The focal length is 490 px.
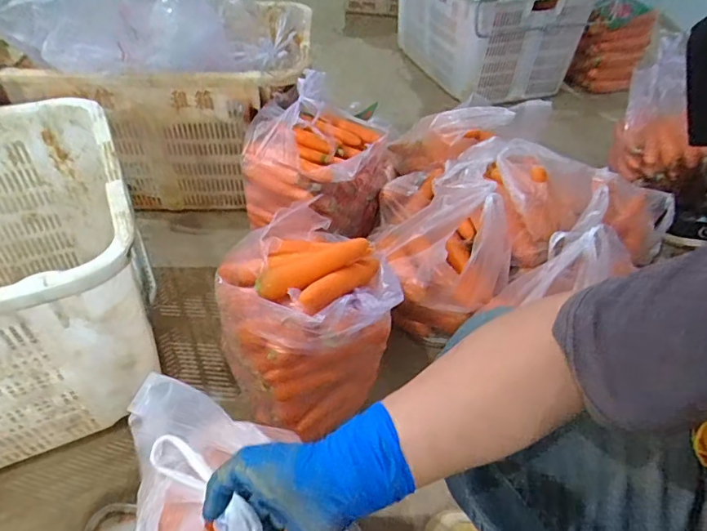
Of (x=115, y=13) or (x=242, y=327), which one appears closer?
(x=242, y=327)

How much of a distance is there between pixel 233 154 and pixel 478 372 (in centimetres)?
86.7

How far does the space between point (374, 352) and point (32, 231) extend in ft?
2.30

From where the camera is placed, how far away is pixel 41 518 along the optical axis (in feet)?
2.27

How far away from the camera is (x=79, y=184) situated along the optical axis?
2.982ft

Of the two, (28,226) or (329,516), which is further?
(28,226)

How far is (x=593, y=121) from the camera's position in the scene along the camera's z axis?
1034 millimetres

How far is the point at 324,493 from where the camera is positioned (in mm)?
325

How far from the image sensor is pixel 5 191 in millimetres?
860

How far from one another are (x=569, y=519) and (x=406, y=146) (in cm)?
86.8

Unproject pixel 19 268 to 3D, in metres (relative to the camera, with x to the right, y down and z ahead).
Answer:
(-0.661, 0.006, 0.960)

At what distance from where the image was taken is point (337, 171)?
0.86 meters

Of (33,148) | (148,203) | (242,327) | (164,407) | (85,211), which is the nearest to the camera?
(164,407)

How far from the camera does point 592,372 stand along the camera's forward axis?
318mm

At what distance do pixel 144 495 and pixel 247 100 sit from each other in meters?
0.77

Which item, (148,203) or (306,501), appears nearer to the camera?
(306,501)

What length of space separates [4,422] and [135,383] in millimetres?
163

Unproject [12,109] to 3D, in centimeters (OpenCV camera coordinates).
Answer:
(-56.0, -25.6, 79.9)

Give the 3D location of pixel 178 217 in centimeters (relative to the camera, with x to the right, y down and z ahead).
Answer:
(-43.5, -11.9, 120.7)

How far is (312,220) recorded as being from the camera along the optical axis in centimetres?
79.4

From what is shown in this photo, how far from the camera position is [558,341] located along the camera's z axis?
0.34 m

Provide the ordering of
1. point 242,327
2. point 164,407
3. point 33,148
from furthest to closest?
point 33,148 → point 242,327 → point 164,407

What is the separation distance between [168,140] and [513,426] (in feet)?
3.08
